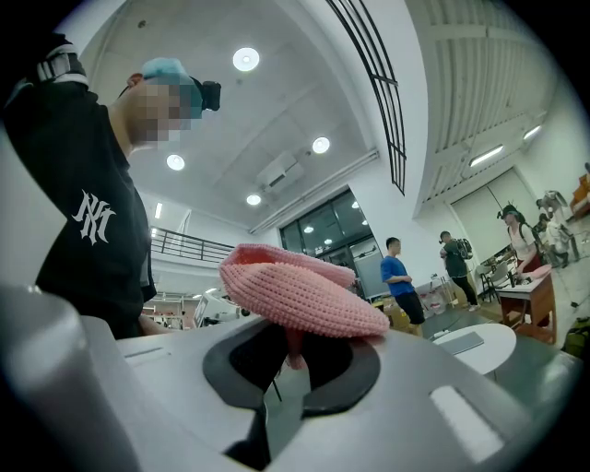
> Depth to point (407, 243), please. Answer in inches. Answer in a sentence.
The estimated depth of point (407, 243) from the camera is 124.0 in.
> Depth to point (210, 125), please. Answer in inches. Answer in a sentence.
The estimated depth of point (210, 125) from the camera is 124.0 in.
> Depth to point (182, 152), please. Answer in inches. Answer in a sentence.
The estimated depth of point (182, 152) from the camera is 136.0 in.
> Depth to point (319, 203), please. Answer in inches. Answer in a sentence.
The estimated depth of point (319, 203) from the camera is 205.4 in.
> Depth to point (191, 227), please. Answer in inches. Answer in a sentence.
The estimated depth of point (191, 227) from the camera is 172.1 in.
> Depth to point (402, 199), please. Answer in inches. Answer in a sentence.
The estimated depth of point (402, 199) from the camera is 133.2 in.
